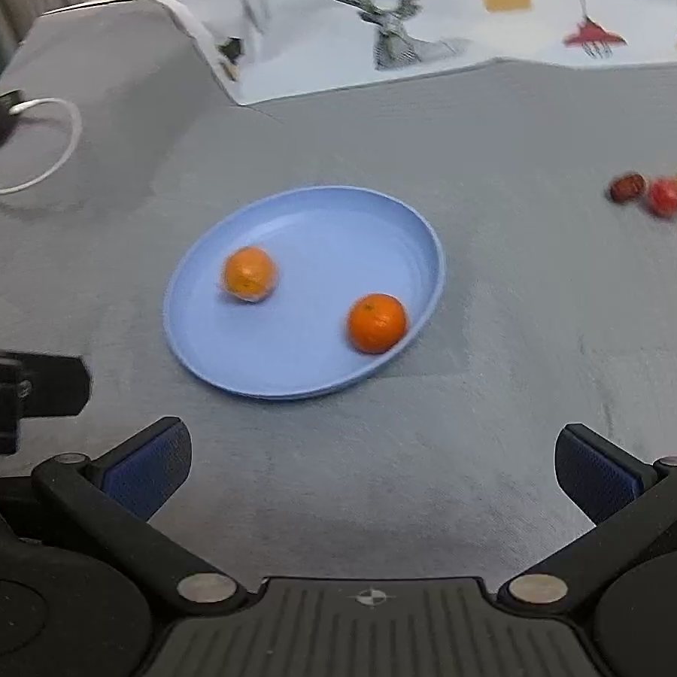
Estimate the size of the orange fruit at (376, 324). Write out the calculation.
True size ≈ 3.7 cm
Edges: (376, 294), (376, 353)
Size in the image = 353 - 294 = 59 px
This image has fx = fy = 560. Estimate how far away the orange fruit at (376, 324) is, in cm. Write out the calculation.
Distance from the camera = focal length * true size / size in the image = 560 * 3.7 / 59 = 35.1 cm
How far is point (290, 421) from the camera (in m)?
0.343
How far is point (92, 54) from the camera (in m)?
0.469
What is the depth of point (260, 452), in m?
0.331
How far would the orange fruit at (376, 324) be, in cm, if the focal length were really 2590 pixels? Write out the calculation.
Distance from the camera = focal length * true size / size in the image = 2590 * 3.7 / 59 = 162.4 cm
